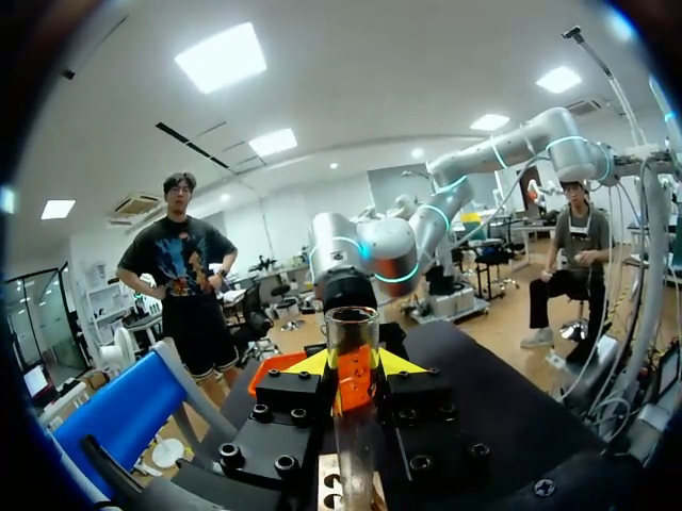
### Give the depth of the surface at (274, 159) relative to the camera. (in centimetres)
329.0 centimetres

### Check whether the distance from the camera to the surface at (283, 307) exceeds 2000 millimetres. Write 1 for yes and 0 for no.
1

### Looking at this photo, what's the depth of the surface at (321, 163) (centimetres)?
388.2 centimetres

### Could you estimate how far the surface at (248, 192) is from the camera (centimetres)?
426.1 centimetres

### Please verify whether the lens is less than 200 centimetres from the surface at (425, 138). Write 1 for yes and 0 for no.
0

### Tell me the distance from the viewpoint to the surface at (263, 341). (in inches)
104.4 inches

